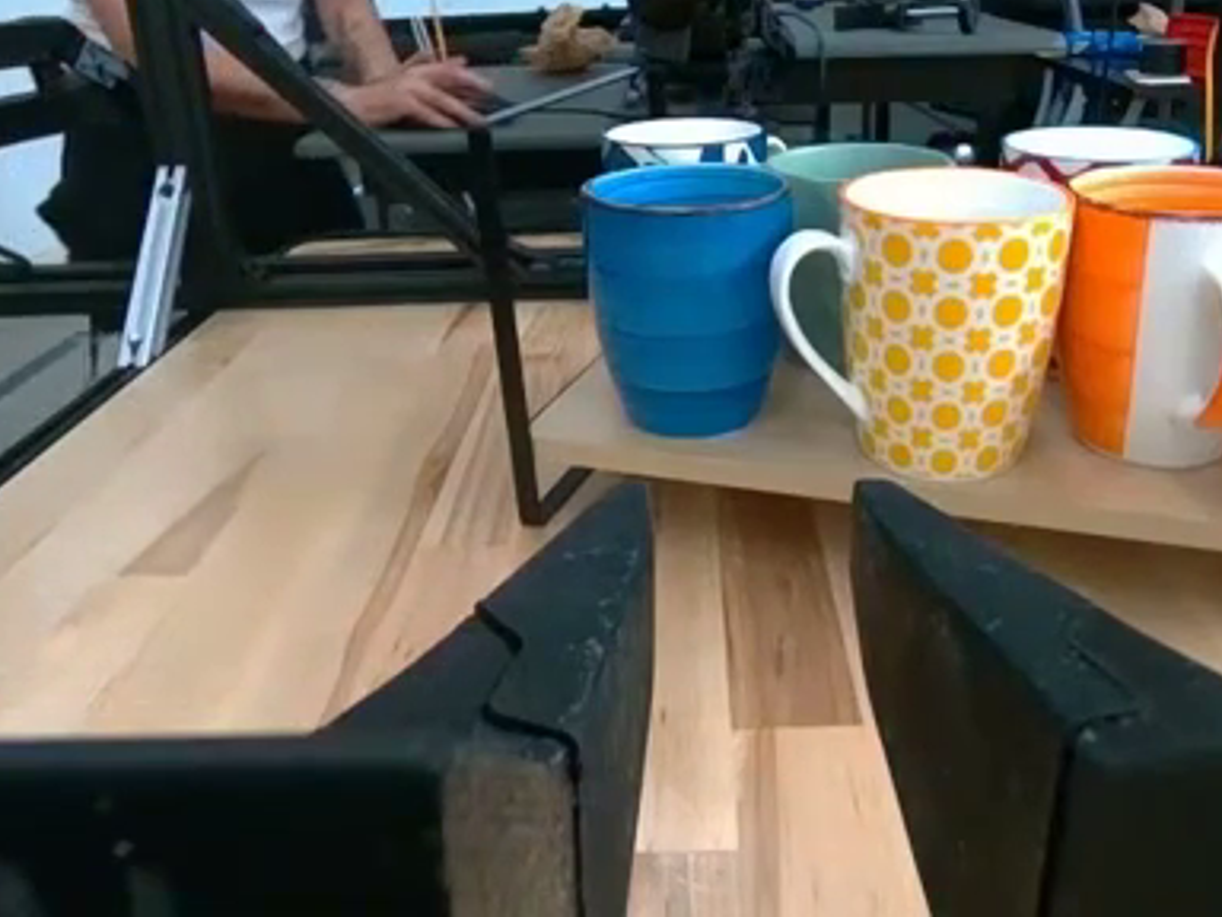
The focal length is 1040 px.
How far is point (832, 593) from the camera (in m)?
0.409
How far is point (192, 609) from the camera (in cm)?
41.5
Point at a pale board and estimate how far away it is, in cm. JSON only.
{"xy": [1214, 507], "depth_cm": 37.4}
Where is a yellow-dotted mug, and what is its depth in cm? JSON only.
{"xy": [953, 246], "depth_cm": 35.2}
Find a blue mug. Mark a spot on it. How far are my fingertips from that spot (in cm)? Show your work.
Where the fingertips would meet: pixel (767, 523), depth ≈ 10.9 cm
Blue mug: pixel (685, 221), depth ≈ 38.9 cm
Forward = object depth - fingertip depth = 38.9 - 10.9 = 28.0 cm
Right of the fingertips ≈ -0.3 cm
Down from the fingertips ≈ -6.6 cm
Distance = √(forward² + right² + down²) = √(28.0² + (-0.3)² + (-6.6)²) = 28.8 cm
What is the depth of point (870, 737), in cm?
33.5
